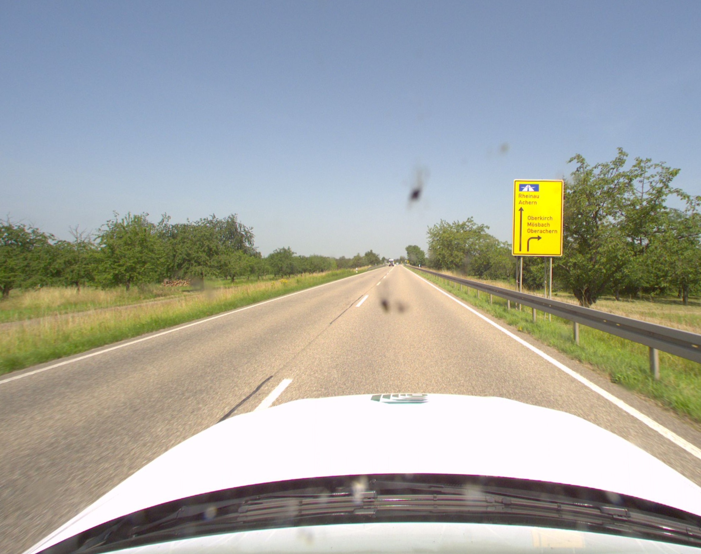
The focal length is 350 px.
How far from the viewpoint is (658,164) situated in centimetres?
1089

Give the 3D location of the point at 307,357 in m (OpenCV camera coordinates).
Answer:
(-0.66, 1.29, 5.92)

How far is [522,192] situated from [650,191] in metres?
3.86

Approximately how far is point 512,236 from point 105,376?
436 inches

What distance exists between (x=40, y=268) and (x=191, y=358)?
4354 cm

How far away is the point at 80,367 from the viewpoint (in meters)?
5.89

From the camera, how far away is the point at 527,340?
643cm

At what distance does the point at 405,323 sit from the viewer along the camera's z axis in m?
8.91

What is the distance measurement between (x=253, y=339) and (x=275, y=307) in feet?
17.8

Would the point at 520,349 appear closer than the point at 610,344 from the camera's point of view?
Yes

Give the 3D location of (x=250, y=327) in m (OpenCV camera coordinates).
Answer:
(-2.38, 1.21, 9.02)

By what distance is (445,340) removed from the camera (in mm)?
6744

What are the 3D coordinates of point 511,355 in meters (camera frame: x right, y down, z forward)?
(2.66, 1.28, 5.47)

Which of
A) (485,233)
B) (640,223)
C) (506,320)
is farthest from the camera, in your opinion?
(485,233)

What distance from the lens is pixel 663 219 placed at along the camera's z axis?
9.97 meters

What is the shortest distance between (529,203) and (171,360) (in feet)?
36.4

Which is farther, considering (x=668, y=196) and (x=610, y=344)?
(x=668, y=196)

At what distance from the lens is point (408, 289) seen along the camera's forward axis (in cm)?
1994

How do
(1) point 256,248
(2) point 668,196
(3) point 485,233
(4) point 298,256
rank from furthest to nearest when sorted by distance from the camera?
(4) point 298,256 → (1) point 256,248 → (3) point 485,233 → (2) point 668,196

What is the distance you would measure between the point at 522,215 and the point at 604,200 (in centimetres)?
379

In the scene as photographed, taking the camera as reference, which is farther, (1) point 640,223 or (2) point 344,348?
(1) point 640,223

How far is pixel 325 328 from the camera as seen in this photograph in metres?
8.42

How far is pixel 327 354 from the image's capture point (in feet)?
20.2
